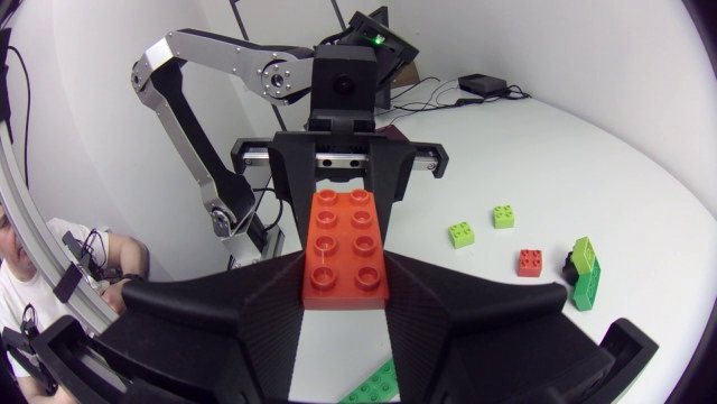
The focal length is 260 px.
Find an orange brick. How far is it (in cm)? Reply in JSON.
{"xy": [344, 268], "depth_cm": 9.4}
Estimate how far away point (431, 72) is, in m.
1.673
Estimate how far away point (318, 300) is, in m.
0.085
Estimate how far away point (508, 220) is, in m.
0.328
